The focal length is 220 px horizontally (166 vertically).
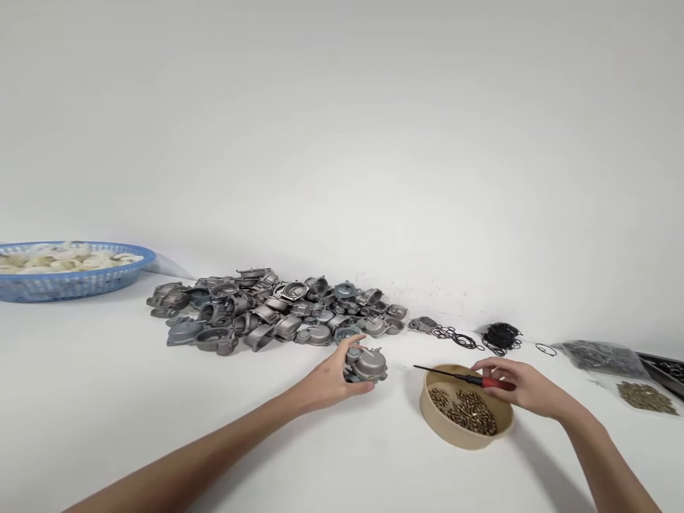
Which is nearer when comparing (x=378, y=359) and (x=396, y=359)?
(x=378, y=359)

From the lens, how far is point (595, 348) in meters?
0.510

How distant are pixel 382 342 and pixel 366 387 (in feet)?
0.682

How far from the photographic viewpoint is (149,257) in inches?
27.66

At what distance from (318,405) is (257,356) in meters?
0.211

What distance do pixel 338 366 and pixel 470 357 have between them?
1.245ft

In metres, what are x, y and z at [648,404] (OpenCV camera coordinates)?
(0.706, 0.456, 0.383)

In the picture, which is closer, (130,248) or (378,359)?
(378,359)

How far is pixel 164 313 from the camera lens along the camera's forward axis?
0.559 m

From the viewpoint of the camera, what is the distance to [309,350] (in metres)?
0.493

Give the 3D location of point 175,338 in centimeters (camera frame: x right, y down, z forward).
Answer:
(-30.1, 20.4, 48.9)

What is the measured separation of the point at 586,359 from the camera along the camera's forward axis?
492 mm

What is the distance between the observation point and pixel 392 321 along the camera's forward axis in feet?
1.964

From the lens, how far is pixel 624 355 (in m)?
0.479

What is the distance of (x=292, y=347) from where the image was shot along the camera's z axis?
0.495 m

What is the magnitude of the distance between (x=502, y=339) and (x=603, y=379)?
10.92 inches

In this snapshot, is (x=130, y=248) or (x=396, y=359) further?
(x=130, y=248)

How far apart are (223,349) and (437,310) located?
0.527 metres

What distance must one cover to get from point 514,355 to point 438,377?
28.9 cm

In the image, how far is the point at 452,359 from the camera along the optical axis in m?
0.492

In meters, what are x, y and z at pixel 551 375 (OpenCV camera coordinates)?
(0.519, 0.391, 0.457)
